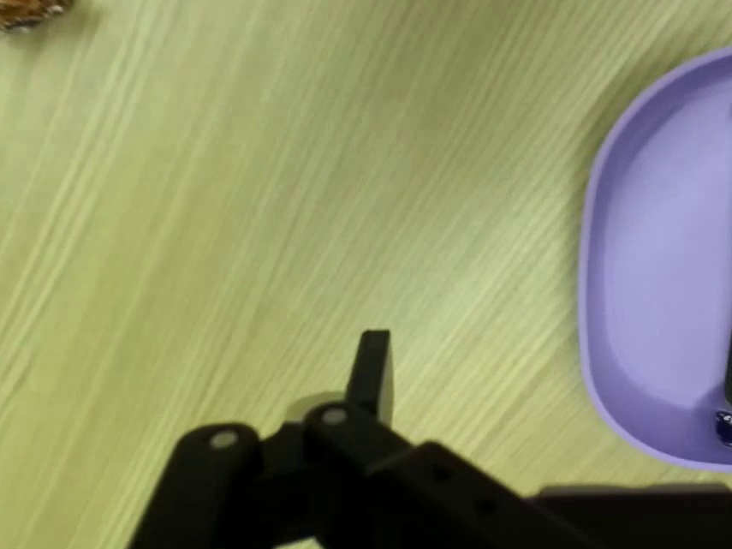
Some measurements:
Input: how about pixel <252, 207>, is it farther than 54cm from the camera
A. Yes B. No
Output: B
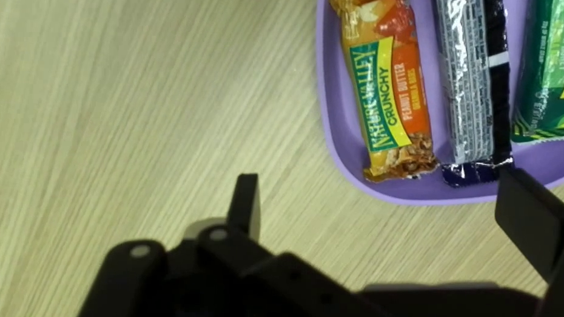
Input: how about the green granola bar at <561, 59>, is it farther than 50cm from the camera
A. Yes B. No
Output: B
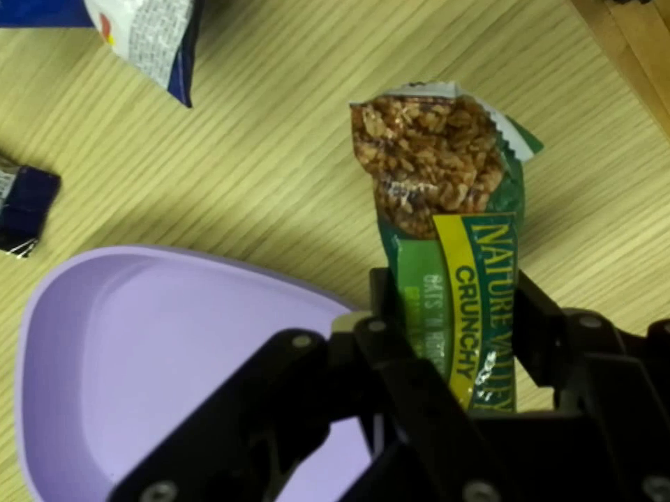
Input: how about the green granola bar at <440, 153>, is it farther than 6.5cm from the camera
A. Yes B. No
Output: A
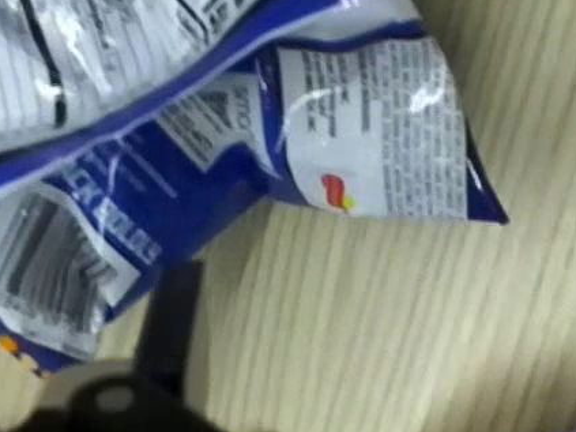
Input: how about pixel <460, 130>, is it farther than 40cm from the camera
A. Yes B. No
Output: B
